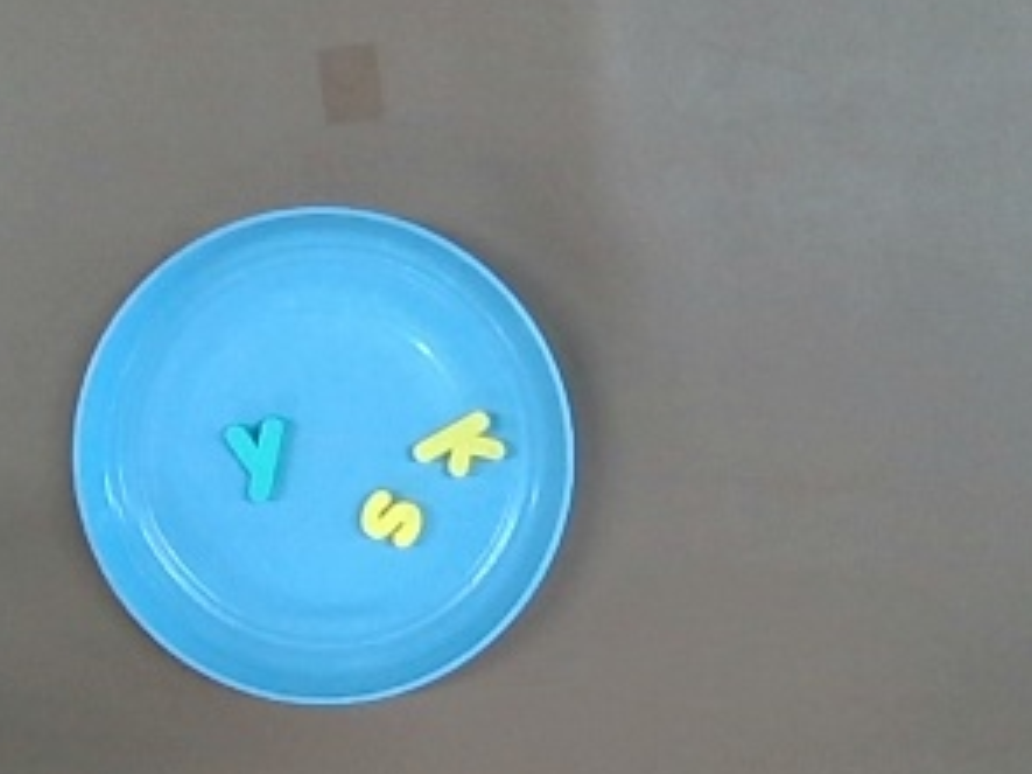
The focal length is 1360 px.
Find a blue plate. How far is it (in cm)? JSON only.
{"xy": [323, 555], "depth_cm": 55.5}
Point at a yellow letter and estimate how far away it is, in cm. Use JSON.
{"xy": [456, 443], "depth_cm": 54.7}
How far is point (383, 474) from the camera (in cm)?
55.2
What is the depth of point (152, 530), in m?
0.549
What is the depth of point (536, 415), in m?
0.540
